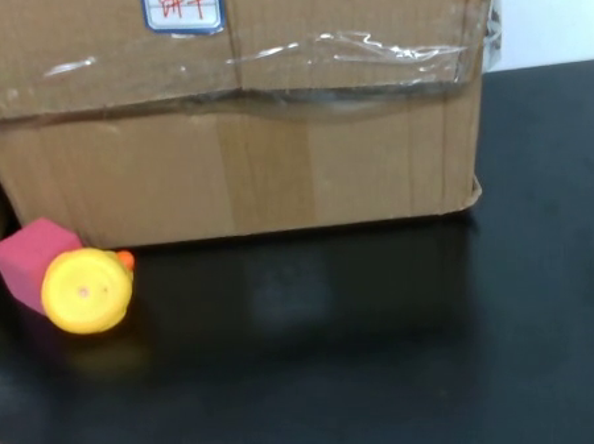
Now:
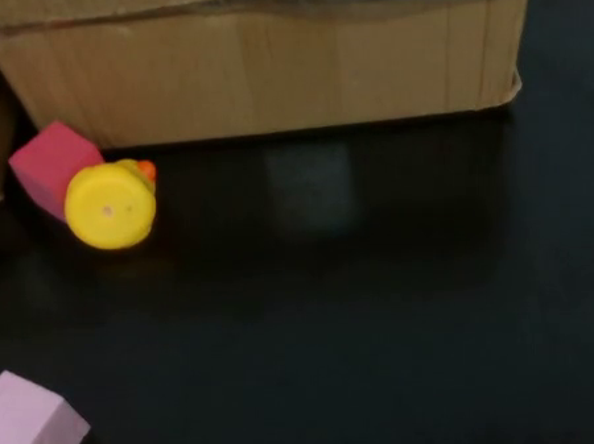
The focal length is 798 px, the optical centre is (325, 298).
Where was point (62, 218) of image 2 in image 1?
[39, 305]
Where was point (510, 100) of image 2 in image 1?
[471, 205]
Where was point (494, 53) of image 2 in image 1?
[454, 156]
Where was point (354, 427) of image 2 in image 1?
out of view
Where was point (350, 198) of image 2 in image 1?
[322, 287]
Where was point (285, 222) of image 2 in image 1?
[258, 308]
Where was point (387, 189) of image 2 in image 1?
[358, 279]
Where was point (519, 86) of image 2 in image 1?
[479, 191]
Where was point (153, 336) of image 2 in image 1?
[119, 410]
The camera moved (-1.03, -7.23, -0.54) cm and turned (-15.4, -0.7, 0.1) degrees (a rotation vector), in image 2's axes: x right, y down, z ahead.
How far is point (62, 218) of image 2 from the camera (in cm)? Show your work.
In image 1: (39, 305)
Lens distortion: small
With the camera's turn undone = (39, 305) rotated by (15.4, 0.7, -0.1) degrees = (40, 87)
Disparity in y = 87 − 218 = -131 px
Pixels from centre = 87 − 298 = -211 px
Depth = (focal length × move down − pixels from centre × move ahead) ÷ disparity = (798 × (-7.23) − (-211) × (-0.54)) ÷ (-131) = (-5769.54 − 113.94) ÷ (-131) = -5883.48 ÷ (-131) = 44.9 cm
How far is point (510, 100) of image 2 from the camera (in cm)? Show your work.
In image 1: (471, 205)
Lens distortion: small
With the camera's turn undone = (471, 205) rotated by (15.4, 0.7, -0.1) degrees = (492, -26)
Disparity in y = -26 − 100 = -126 px
Pixels from centre = -26 − 298 = -324 px
Depth = (focal length × move down − pixels from centre × move ahead) ÷ disparity = (798 × (-7.23) − (-324) × (-0.54)) ÷ (-126) = (-5769.54 − 174.96) ÷ (-126) = -5944.5 ÷ (-126) = 47.2 cm
